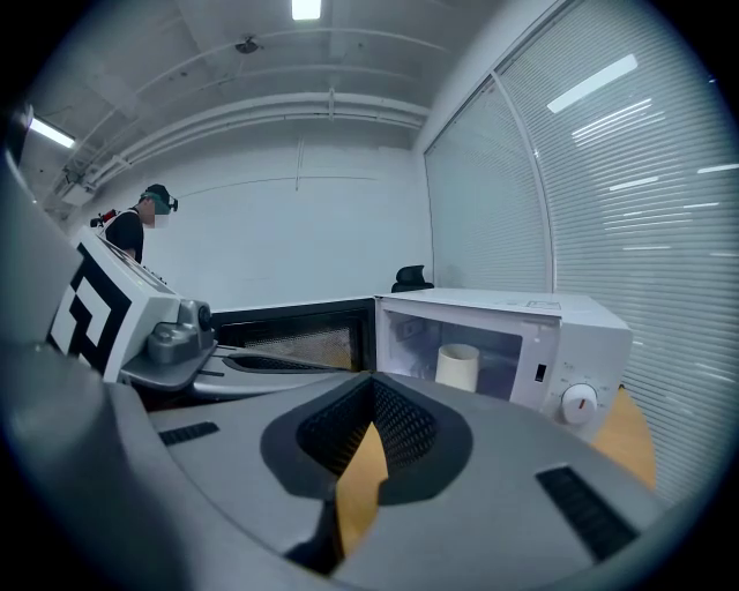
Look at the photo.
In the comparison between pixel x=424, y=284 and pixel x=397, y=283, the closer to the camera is pixel x=424, y=284.
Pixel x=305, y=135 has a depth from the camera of 1.71 m.
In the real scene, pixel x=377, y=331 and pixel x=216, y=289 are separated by 2.15 m, point to point.
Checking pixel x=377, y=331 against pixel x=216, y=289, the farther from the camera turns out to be pixel x=216, y=289.
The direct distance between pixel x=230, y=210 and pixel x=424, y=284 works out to 2.32 m.
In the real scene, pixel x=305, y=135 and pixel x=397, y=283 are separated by 2.24 m, point to point.
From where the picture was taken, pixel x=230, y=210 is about 1.61 m away.
